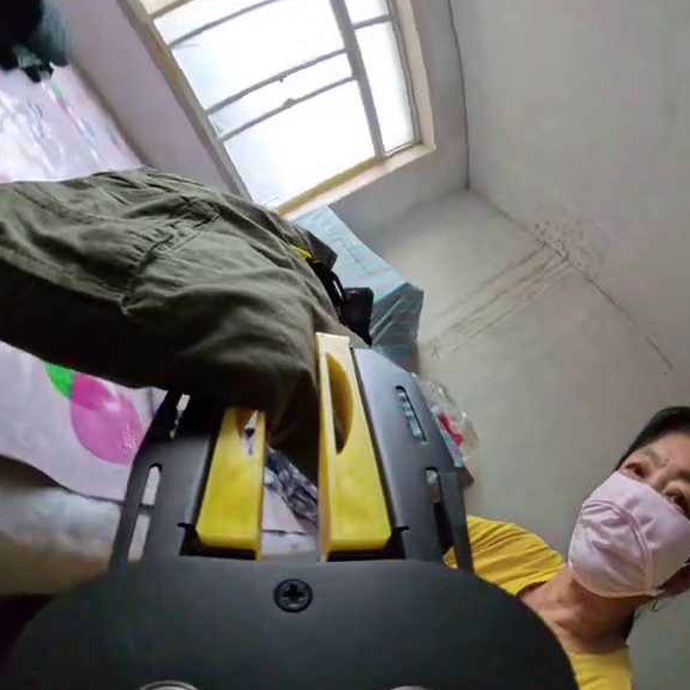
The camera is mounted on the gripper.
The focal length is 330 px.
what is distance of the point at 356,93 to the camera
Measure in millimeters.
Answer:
2217mm
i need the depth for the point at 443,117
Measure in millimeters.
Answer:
2461mm
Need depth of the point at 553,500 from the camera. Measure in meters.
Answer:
1.778m
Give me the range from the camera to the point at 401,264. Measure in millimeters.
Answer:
2890mm
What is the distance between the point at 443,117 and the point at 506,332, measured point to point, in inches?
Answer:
72.8in
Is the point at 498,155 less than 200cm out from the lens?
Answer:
Nope
